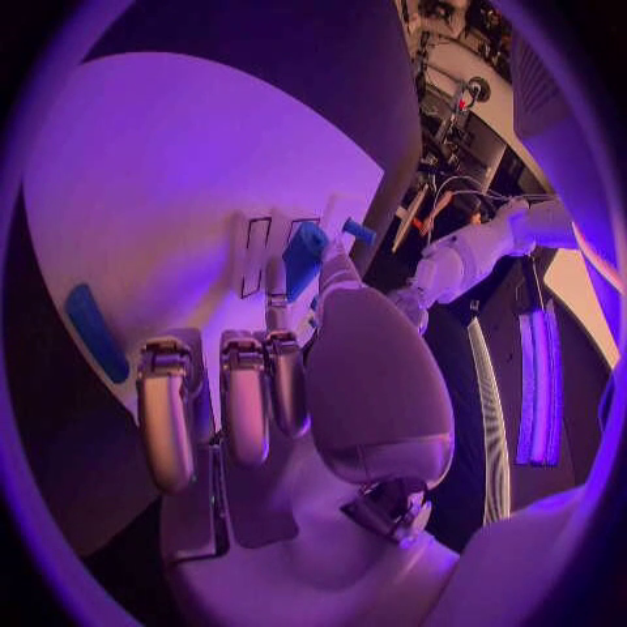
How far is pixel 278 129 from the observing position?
0.287 feet

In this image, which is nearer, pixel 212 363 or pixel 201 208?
pixel 201 208

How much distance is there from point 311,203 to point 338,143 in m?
0.06

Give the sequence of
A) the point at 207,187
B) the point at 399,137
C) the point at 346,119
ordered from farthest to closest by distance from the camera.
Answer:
the point at 399,137 > the point at 346,119 > the point at 207,187

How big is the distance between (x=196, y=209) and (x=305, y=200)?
0.320 feet

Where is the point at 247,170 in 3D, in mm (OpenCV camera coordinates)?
(-37, -68, 89)

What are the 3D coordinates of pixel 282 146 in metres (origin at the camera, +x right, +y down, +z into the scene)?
(-0.018, -0.088, 0.097)

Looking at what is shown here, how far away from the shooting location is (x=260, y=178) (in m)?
0.10

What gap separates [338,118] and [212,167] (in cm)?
11.5

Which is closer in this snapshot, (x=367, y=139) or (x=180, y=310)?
(x=180, y=310)

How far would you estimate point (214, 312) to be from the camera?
5.19 inches

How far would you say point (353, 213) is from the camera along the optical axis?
0.25 metres

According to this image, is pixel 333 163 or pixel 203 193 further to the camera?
pixel 333 163

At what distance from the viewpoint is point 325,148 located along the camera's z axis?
0.13m

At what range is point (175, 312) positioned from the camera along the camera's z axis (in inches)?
3.87

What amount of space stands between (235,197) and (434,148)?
0.70 metres

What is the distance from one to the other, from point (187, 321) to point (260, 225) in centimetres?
7.8

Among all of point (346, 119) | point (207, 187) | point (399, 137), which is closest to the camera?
point (207, 187)

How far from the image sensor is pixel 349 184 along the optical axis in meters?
0.19

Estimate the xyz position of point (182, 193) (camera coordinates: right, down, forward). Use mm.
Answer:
(-63, -47, 66)

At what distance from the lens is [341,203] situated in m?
0.20

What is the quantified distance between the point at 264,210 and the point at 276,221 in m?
0.01

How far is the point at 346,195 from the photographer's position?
0.664 ft
